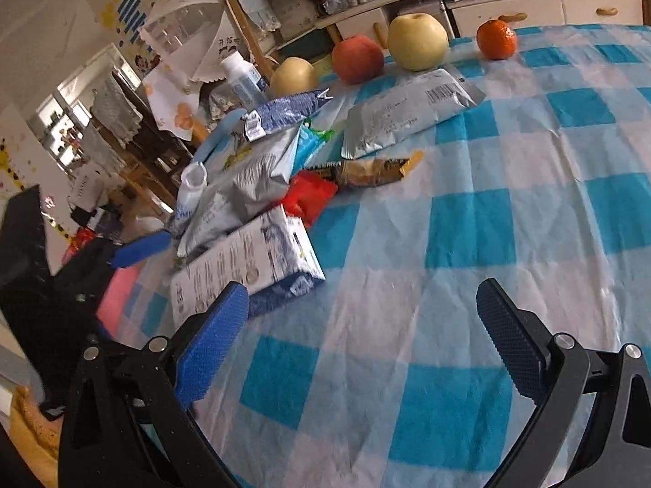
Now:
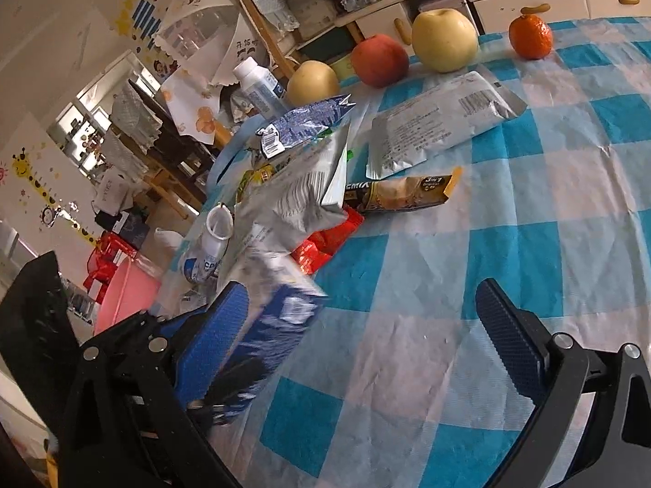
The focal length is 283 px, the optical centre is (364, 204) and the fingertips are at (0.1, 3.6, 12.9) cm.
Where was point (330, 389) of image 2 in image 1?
[308, 340]
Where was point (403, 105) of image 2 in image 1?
[376, 96]
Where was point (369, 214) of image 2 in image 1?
[340, 188]
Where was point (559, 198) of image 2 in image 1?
[511, 170]
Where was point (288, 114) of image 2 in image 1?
[270, 103]
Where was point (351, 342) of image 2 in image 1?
[327, 296]
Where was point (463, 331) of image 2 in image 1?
[427, 277]
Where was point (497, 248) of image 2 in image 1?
[456, 210]
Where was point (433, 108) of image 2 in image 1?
[402, 98]
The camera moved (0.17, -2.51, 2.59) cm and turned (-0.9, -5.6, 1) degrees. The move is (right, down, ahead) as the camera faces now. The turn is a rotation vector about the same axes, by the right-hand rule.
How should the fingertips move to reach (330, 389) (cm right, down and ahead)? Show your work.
In image 1: (308, 340)
Lens distortion: too large to triangulate
Depth by eye ≈ 14.2 cm
Right of the camera ≈ -2.0 cm
Down from the camera ≈ 11.1 cm
Offset = (right, down, depth) - fingertips = (-2.0, 11.1, 14.2) - (0.1, 3.6, 12.9) = (-2.1, 7.5, 1.3) cm
If I closed now, would that point be between the fingertips? no
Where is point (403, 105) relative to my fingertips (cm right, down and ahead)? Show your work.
In image 1: (376, 96)
Lens distortion: small
With the camera's turn undone = (376, 96) rotated by (0.9, 5.6, -1) degrees = (402, 89)
Parallax in y = 89 - 105 = -16 px
Pixels from centre = 89 - 204 = -115 px
Depth = (focal length · move down - pixels from centre · move ahead) / parallax = (283 · (-2.51) - (-115) · 2.59) / (-16) = (-710.33 - (-297.85)) / (-16) = -412.48 / (-16) = 25.8 cm
Right of the camera ≈ 3.7 cm
Down from the camera ≈ -9.5 cm
Offset = (right, down, depth) - fingertips = (3.7, -9.5, 25.8) - (0.1, 3.6, 12.9) = (3.6, -13.1, 12.9) cm
If I closed now, would that point be between the fingertips? no
